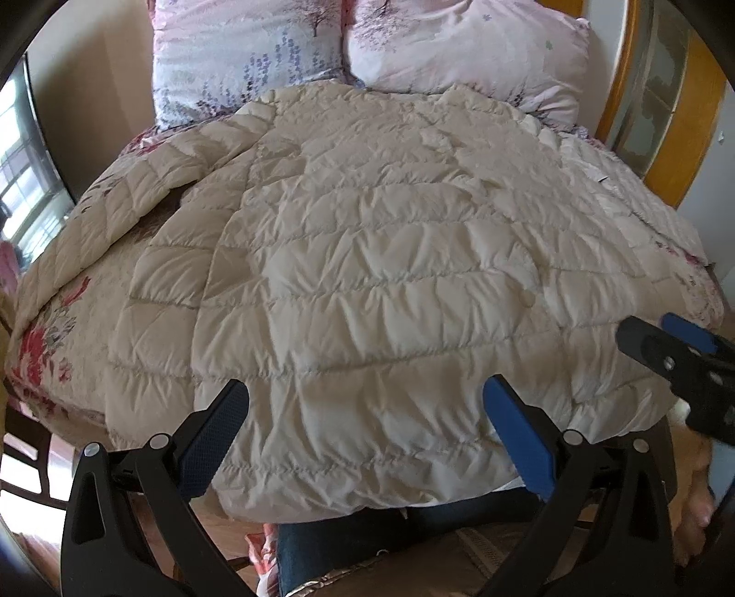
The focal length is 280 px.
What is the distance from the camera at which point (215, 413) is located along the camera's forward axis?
8.0 centimetres

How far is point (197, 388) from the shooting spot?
0.398ft

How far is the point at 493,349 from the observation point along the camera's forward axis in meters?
0.131

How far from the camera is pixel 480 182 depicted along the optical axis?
0.206 metres

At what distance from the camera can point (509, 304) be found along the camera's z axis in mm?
142

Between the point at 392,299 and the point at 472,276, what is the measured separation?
48mm

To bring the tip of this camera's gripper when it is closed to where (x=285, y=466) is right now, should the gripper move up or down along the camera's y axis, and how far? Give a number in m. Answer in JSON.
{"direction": "down", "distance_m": 0.042}

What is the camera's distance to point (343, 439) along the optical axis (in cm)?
11.3

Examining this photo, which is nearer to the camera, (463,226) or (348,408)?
(348,408)

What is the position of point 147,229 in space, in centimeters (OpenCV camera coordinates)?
(-22.1, -6.8, 21.7)

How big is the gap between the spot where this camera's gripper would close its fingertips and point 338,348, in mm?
17

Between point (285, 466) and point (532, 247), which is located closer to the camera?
point (285, 466)

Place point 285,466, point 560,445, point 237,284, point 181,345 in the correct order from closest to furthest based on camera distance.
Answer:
point 560,445 → point 285,466 → point 181,345 → point 237,284

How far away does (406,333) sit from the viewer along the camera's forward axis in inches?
5.33

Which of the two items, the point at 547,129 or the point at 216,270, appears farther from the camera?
the point at 547,129

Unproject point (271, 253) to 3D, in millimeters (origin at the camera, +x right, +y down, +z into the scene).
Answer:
(-59, -27, 169)

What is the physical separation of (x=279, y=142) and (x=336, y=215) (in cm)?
16.7

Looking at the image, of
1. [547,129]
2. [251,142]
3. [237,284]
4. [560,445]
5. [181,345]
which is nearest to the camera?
[560,445]

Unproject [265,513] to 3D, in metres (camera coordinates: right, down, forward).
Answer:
(-0.051, 0.110, 0.106)

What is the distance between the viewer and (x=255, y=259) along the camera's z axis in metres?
0.169

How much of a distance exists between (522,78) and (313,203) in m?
0.487

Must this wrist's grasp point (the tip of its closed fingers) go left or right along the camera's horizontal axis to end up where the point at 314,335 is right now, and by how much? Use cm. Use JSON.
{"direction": "left", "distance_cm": 2.5}

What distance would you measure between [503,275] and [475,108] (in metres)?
0.372

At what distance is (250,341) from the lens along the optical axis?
13.6 cm

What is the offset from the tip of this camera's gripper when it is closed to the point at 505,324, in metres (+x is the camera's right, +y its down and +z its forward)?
(0.074, -0.020, 0.006)

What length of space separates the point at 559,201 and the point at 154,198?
0.389 meters
